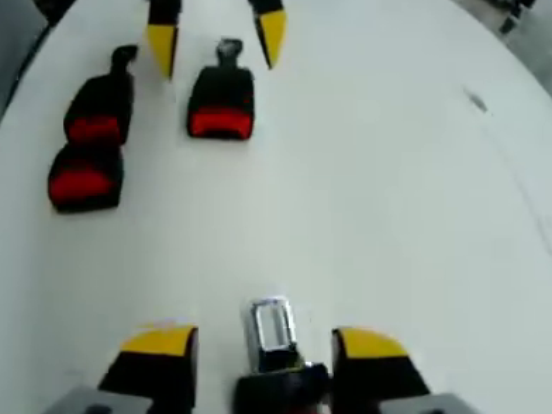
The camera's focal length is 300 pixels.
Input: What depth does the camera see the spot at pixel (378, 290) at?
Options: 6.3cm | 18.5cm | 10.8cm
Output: 18.5cm
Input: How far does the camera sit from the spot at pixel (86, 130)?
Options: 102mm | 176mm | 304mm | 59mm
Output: 176mm
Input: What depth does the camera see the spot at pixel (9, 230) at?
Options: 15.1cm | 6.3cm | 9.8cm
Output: 15.1cm
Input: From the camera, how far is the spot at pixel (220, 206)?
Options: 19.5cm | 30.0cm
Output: 19.5cm
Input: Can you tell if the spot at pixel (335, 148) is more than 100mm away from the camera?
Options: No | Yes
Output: Yes
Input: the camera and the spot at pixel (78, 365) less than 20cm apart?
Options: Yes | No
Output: Yes
